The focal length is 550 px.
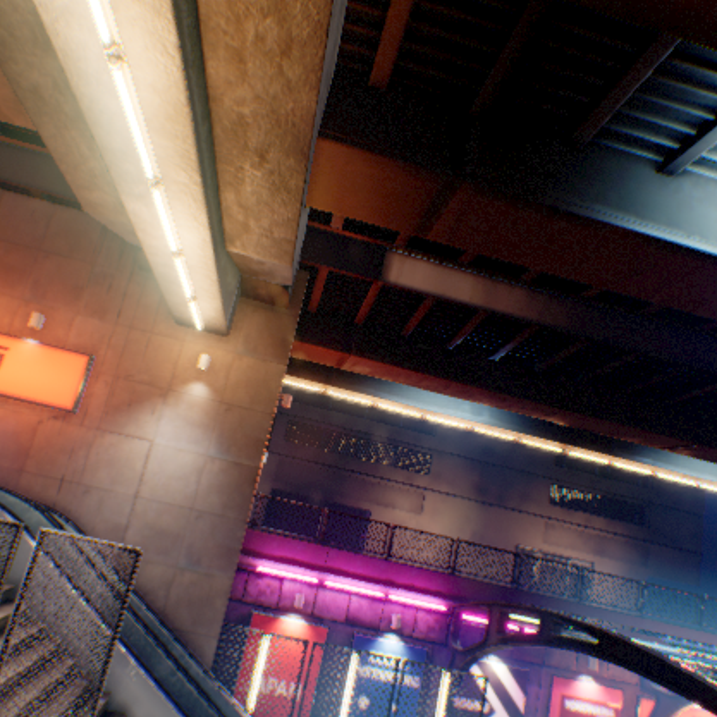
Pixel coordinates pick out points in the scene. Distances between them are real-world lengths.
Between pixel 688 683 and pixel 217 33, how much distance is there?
11.4m

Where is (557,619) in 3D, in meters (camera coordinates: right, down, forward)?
(4.49, 5.97, 12.37)

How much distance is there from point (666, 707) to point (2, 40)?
931 inches

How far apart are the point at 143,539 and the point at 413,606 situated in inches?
386

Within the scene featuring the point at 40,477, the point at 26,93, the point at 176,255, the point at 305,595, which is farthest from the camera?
the point at 305,595

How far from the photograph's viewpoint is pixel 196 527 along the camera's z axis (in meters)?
14.3

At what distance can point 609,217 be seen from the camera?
9746 millimetres

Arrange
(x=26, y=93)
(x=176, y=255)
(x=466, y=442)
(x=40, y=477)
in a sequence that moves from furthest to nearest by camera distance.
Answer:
(x=466, y=442)
(x=40, y=477)
(x=176, y=255)
(x=26, y=93)

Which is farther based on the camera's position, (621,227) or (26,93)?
(621,227)

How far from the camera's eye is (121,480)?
1425 centimetres

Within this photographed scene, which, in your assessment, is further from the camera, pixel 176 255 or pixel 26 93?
pixel 176 255

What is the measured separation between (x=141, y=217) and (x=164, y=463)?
7388 mm

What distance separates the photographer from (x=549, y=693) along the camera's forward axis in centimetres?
1887

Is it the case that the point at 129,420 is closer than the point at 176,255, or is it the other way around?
the point at 176,255

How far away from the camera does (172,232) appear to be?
998cm

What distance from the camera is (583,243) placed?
10401 millimetres

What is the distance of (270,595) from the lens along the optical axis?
18053 millimetres

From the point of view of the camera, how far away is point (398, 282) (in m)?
17.3

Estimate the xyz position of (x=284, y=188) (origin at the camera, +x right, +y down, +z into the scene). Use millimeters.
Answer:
(-1233, -2732, 9073)

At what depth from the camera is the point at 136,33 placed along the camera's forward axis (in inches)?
228

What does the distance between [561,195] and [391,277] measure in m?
7.98

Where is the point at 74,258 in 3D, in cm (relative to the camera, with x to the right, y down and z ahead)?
(-815, -281, 1554)

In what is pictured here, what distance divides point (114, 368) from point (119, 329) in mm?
1149
